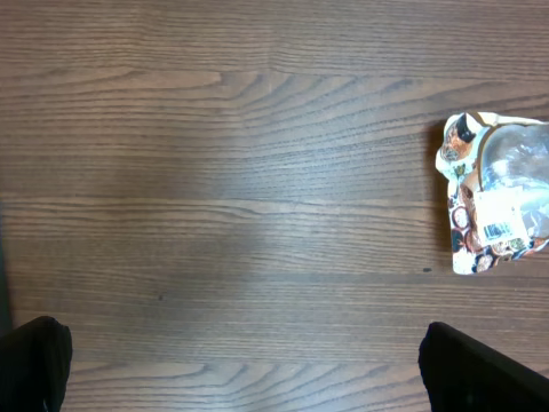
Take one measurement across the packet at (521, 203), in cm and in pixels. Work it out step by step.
Actual size ≈ 12.4 cm
Opposite edges: (520, 118), (522, 255)
Size in the image = sqrt((522 - 520)^2 + (255 - 118)^2) = 137 px
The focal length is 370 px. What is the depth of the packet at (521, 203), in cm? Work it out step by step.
Distance from the camera = focal length * actual size / size in the image = 370 * 12.4 / 137 = 33.5 cm
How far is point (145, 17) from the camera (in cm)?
35.3
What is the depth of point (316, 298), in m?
0.37
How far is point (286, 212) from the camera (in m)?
0.36
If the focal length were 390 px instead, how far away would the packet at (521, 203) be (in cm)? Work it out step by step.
Distance from the camera = focal length * actual size / size in the image = 390 * 12.4 / 137 = 35.3 cm
